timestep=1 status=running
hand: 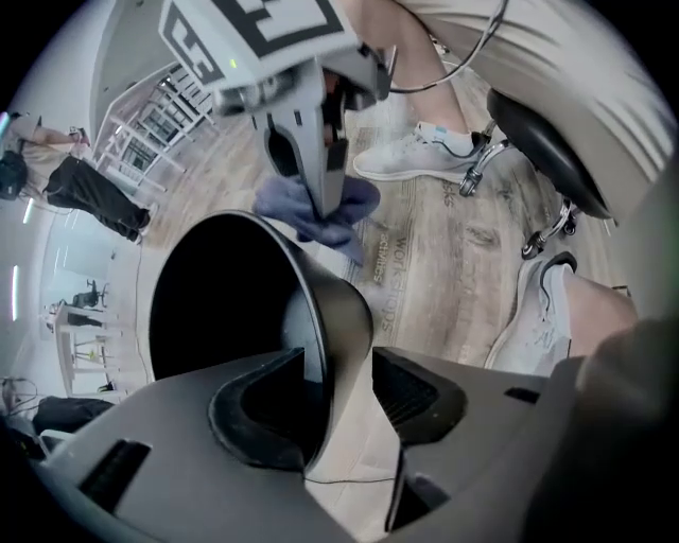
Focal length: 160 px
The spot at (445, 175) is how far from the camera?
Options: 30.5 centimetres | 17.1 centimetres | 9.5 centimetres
30.5 centimetres

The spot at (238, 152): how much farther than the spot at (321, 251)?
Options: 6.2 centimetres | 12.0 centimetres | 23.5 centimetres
23.5 centimetres

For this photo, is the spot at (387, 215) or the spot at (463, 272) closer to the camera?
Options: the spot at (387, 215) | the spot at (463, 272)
the spot at (463, 272)

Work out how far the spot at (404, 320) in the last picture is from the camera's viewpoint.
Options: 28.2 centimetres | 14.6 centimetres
28.2 centimetres

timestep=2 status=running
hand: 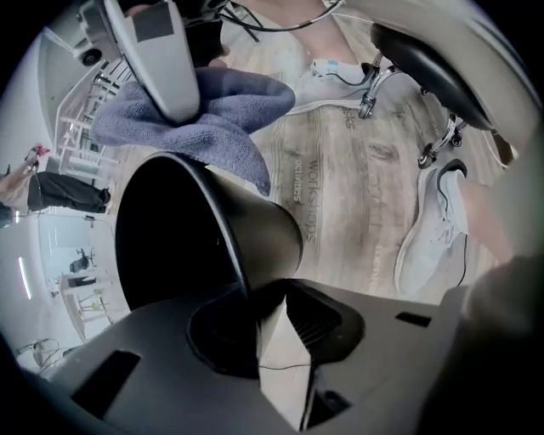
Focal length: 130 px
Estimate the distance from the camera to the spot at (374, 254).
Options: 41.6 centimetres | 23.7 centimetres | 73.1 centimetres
23.7 centimetres

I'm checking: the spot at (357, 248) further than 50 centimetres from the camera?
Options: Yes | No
No

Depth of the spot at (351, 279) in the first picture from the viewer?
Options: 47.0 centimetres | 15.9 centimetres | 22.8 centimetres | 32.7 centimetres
32.7 centimetres

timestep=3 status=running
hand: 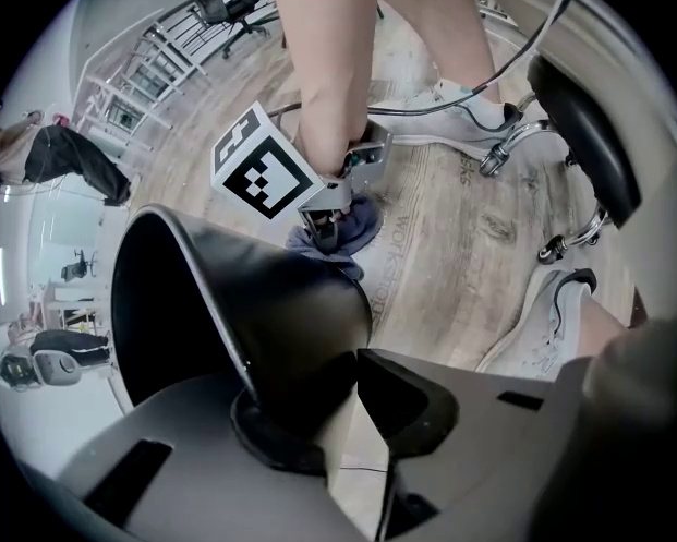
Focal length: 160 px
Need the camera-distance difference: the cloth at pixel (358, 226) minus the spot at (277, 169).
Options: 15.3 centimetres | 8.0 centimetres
15.3 centimetres

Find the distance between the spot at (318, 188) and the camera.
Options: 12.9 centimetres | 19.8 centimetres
12.9 centimetres

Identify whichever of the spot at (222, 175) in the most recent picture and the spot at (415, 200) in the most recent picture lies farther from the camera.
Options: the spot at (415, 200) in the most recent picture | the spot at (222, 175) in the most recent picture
the spot at (415, 200) in the most recent picture

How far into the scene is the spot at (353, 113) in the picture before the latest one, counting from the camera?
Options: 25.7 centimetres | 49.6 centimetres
25.7 centimetres

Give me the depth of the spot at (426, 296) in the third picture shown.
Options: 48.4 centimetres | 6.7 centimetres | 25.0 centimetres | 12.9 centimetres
25.0 centimetres

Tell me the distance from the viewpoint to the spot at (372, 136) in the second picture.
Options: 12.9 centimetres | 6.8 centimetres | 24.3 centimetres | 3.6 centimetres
24.3 centimetres

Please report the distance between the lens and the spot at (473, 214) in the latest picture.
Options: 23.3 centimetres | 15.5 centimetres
23.3 centimetres

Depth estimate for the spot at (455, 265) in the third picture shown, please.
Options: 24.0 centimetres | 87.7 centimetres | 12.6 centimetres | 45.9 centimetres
24.0 centimetres

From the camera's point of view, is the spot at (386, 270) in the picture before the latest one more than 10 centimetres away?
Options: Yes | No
Yes

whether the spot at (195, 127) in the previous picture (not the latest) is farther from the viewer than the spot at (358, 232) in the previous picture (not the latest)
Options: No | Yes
No

